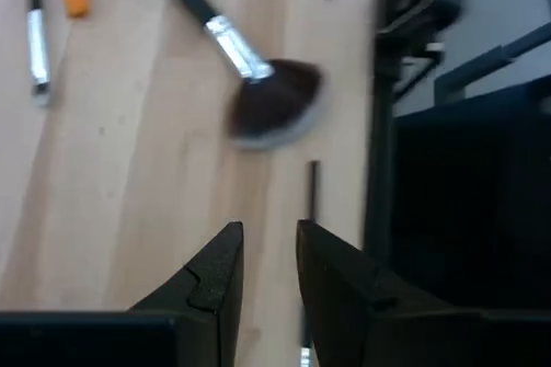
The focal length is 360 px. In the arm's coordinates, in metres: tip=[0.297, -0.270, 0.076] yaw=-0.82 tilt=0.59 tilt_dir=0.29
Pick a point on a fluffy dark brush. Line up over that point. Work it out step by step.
Fluffy dark brush: at (261, 93)
Spot straight below the gripper: (211, 235)
Gap right in the image ≈ 0.028 m
Gap up in the image ≈ 0.083 m
Image right, in the arm's axes = (cos(yaw), sin(yaw)) = (cos(-0.82), sin(-0.82)) = (0.682, -0.731)
Image up, in the arm's axes = (-sin(yaw), cos(yaw)) = (0.731, 0.682)
Move = gap right × image right + gap up × image up = 0.028 × (0.682, -0.731) + 0.083 × (0.731, 0.682) = (0.080, 0.036) m
Target = tip + move = (0.297, -0.270) + (0.080, 0.036) = (0.377, -0.234) m
Length of the move = √(0.080² + 0.036²) = 0.088 m
Lined up to begin with (within 0.02 m)? 0.088 ≥ 0.02, so no
